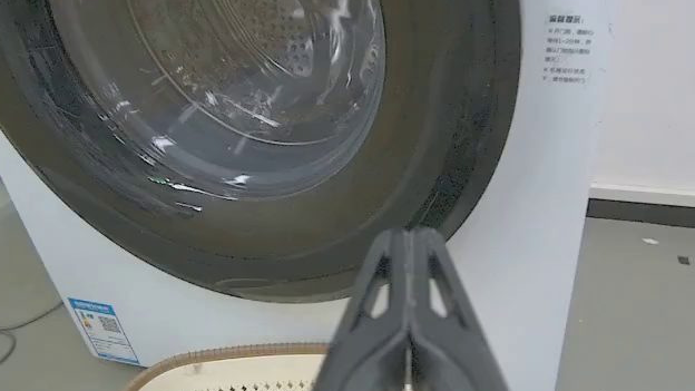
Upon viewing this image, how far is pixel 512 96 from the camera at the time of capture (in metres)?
0.35

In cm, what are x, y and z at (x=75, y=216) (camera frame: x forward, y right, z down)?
(62.9, -29.9, 2.4)

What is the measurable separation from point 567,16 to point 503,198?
15.1 centimetres

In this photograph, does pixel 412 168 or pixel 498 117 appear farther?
pixel 412 168

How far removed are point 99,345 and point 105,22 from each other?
0.45 m

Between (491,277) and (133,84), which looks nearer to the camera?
(491,277)

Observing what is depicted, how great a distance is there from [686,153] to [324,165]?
0.68 m

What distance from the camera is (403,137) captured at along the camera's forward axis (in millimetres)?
412

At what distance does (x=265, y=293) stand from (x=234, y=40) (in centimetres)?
23.6

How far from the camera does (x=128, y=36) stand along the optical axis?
1.716 feet

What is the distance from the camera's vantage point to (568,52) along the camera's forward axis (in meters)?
0.36

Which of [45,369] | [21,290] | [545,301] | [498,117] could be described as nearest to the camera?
[498,117]

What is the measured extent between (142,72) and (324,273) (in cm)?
26.0

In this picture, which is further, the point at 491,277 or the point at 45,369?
the point at 45,369

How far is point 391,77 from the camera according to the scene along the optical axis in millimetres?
401

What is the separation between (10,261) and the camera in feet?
3.56

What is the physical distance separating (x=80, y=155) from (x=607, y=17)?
46.9 centimetres

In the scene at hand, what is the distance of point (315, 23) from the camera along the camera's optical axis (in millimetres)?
472

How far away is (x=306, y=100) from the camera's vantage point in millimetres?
507

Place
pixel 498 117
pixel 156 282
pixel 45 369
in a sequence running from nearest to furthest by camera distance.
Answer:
pixel 498 117, pixel 156 282, pixel 45 369

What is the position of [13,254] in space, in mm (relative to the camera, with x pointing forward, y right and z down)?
(1105, -644, 115)

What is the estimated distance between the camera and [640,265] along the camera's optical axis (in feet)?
2.81

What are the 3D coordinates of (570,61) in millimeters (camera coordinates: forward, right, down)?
(367, 153, -92)
